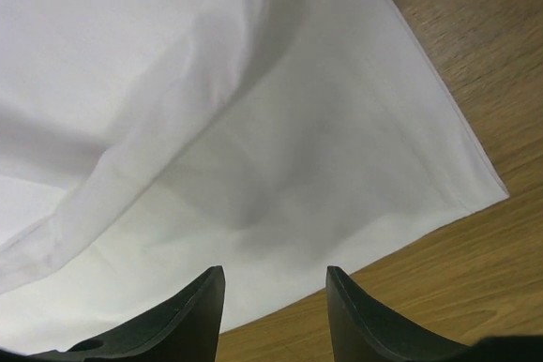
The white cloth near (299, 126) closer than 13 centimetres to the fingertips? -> Yes
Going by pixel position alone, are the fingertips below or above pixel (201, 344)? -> Above
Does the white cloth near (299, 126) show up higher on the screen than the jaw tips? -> Yes
